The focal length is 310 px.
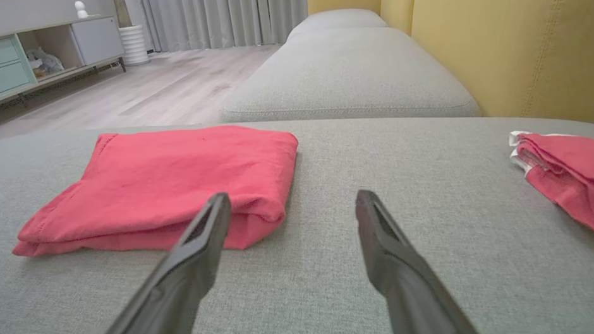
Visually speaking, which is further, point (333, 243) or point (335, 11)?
point (335, 11)

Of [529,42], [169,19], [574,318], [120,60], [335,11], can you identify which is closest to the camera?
[574,318]

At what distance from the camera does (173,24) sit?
3644 millimetres

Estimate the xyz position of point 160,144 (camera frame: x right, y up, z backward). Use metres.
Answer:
(-0.137, 0.023, -0.309)

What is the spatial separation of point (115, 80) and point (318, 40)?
2.197 metres

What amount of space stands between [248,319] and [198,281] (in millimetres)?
123

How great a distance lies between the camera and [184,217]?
21.8 cm

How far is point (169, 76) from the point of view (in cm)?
254.4

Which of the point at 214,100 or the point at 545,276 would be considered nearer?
the point at 545,276

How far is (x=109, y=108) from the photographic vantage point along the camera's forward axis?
1.906 m

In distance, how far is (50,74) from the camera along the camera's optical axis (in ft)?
7.258

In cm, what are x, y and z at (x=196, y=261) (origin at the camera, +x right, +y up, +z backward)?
(-2.5, -2.4, -7.7)

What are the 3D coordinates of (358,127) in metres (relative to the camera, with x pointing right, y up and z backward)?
(0.083, 0.053, -0.423)

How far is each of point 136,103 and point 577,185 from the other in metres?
2.162

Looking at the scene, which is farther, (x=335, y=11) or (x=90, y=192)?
(x=335, y=11)

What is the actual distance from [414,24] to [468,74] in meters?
0.759

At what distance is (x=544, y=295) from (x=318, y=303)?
0.136 meters

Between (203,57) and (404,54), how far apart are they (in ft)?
9.214

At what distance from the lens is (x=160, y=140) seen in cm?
31.9

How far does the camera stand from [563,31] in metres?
0.474

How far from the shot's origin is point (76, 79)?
109.55 inches

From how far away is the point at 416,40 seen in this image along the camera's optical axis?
1321mm

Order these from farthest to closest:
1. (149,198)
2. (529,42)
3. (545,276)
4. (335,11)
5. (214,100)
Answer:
1. (335,11)
2. (214,100)
3. (529,42)
4. (149,198)
5. (545,276)
